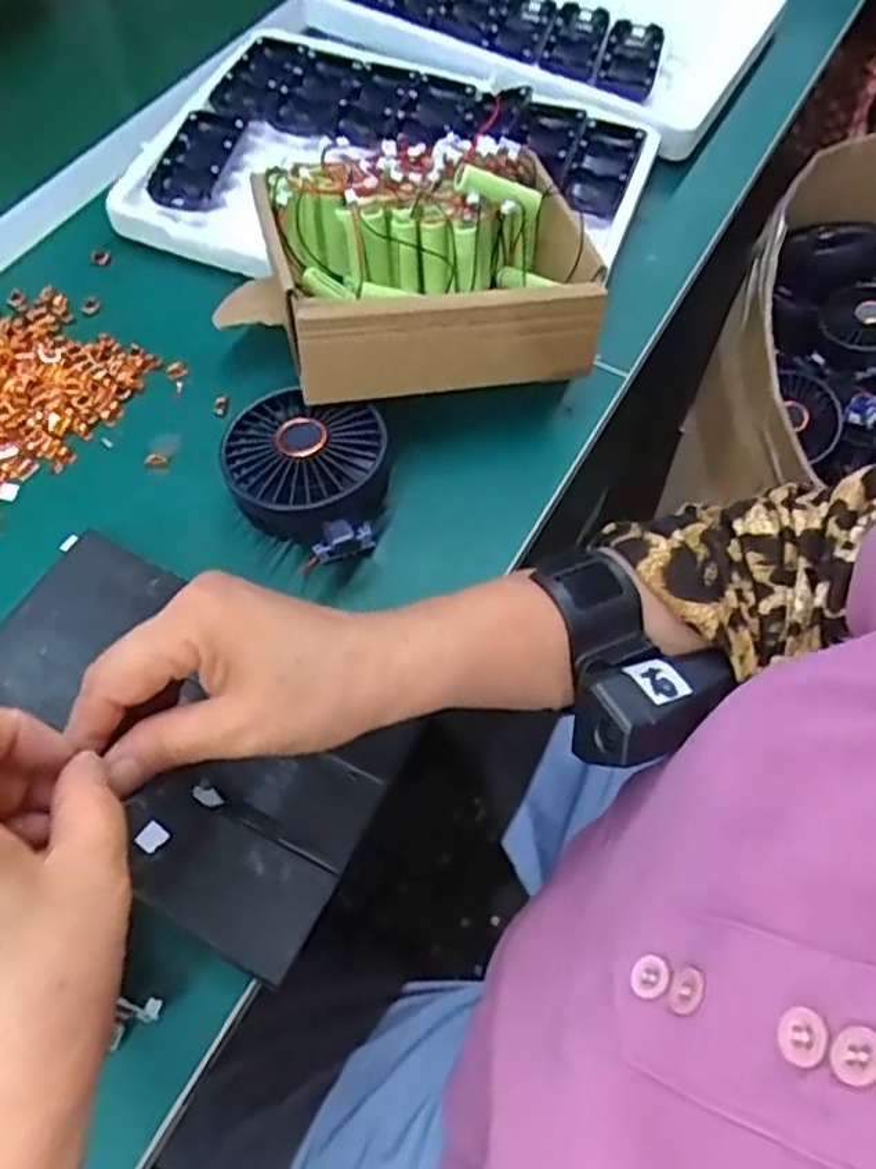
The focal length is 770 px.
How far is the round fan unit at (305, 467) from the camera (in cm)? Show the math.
Edge pixels: (308, 406), (308, 568)
True span ≈ 8.8 cm
Span in the image = 568 − 406 = 162 px
Depth = focal length × true span ÷ span in the image = 770 × 8.8 ÷ 162 = 41.8 cm
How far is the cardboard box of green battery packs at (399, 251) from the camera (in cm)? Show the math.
Edge pixels: (212, 316), (606, 275)
True span ≈ 22.5 cm
Span in the image = √((606 − 212)² + (316 − 275)²) = 396 px
Depth = focal length × true span ÷ span in the image = 770 × 22.5 ÷ 396 = 43.8 cm
